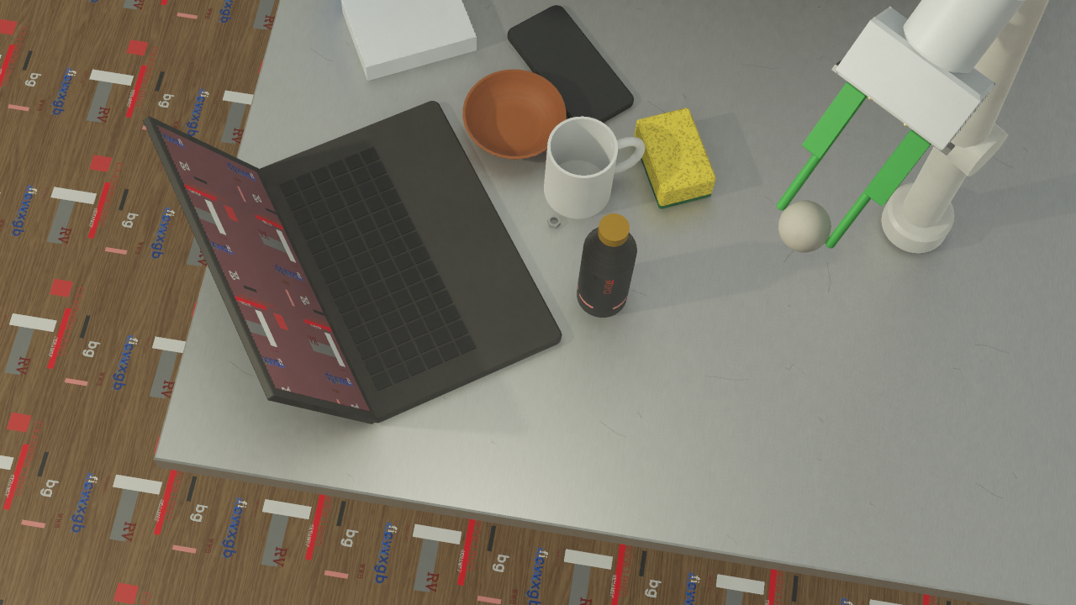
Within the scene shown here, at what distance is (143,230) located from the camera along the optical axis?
239.2 cm

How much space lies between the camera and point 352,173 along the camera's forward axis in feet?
5.502

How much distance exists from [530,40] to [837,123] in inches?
24.23

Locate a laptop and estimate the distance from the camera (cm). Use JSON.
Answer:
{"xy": [361, 265], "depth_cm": 163.3}

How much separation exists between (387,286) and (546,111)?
275 mm

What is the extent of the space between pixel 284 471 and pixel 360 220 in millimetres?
285

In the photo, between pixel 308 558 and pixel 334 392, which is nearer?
pixel 334 392

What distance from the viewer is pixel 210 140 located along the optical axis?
2461 millimetres

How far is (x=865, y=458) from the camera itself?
158.1 cm

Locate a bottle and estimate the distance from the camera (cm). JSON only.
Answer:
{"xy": [606, 267], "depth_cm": 152.8}

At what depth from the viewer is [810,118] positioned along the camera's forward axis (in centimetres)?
174.3

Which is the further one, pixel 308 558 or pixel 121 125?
pixel 121 125

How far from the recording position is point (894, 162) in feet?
3.964

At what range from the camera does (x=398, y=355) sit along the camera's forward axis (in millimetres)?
1593

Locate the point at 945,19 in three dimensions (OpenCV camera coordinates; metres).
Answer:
(0.297, -0.206, 1.127)

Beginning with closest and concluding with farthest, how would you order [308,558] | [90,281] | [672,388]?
[672,388]
[308,558]
[90,281]

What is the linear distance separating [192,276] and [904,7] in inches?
45.22

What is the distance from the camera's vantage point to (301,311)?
1.552 metres

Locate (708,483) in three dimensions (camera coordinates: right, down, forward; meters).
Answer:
(0.172, 0.183, 1.563)
